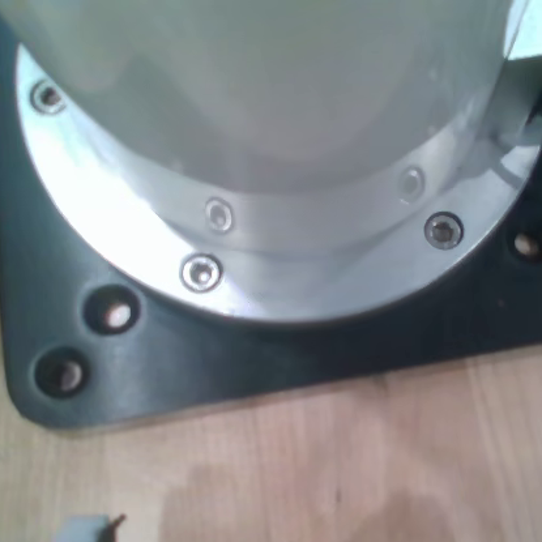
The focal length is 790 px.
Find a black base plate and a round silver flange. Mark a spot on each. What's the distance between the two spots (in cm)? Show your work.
Black base plate: pixel (182, 358), depth ≈ 17.9 cm
Round silver flange: pixel (336, 254), depth ≈ 17.3 cm
Gap in the image plane ≈ 4.2 cm
Depth gap = 17.9 - 17.3 = 0.6 cm
Distance = √(gap in the image plane² + depth gap²) = √(4.2² + 0.6²) = 4.2 cm
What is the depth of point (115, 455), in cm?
18.0
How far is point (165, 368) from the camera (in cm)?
17.8
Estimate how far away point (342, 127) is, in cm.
12.4
